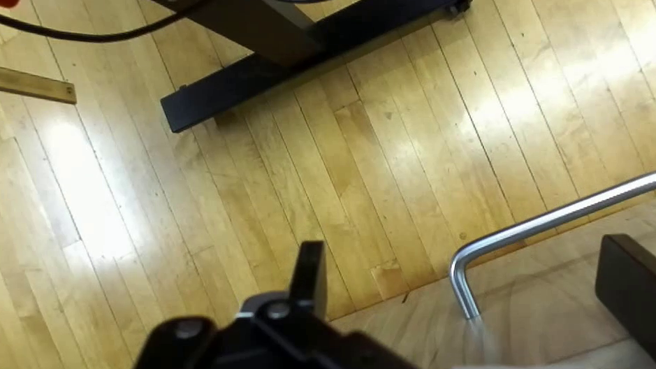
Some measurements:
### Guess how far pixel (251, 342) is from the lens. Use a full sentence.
In this image, the depth of pixel (251, 342) is roughly 4.3 in.

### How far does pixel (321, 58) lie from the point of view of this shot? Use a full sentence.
From where the picture was taken, pixel (321, 58) is about 36.4 in away.

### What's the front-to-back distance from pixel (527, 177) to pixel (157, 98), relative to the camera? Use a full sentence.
Behind pixel (527, 177), at a greater camera distance, sits pixel (157, 98), by 8.2 in.

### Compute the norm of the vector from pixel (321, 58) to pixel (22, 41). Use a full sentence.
Between pixel (321, 58) and pixel (22, 41), the distance is 28.6 in.

